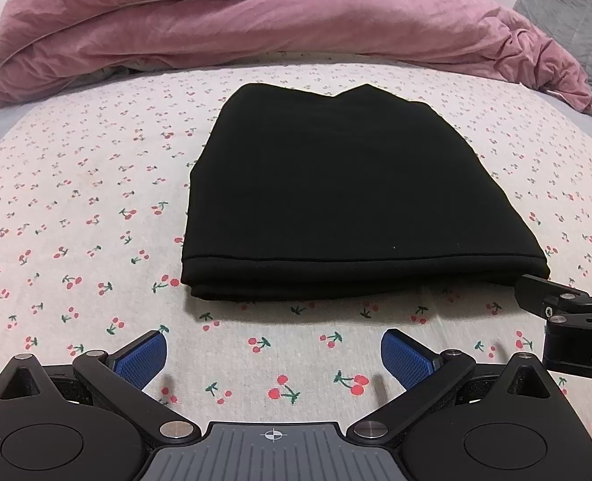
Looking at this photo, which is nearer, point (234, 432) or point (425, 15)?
point (234, 432)

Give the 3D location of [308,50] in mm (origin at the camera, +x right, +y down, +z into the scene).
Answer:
(31, -385, 593)

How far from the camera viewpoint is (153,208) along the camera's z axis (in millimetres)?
249

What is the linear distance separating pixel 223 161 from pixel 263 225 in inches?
2.61

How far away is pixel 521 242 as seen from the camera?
0.187m

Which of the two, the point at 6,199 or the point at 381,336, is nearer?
the point at 381,336

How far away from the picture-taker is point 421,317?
183 millimetres

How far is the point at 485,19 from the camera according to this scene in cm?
59.9

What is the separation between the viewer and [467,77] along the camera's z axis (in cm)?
63.9

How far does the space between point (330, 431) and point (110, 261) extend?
0.670 feet

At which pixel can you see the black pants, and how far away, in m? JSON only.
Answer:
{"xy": [345, 194], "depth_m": 0.215}

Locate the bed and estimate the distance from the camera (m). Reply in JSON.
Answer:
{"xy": [54, 222], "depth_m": 0.240}

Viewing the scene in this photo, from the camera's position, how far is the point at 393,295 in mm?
194

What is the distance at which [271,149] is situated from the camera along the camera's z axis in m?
0.245

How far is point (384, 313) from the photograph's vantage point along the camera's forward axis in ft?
0.610

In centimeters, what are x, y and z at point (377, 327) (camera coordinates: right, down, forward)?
(4.6, 4.9, 17.9)

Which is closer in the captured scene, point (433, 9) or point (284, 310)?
point (284, 310)

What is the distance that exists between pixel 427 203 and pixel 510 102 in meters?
0.546

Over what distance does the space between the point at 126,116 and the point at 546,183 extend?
55.8 cm
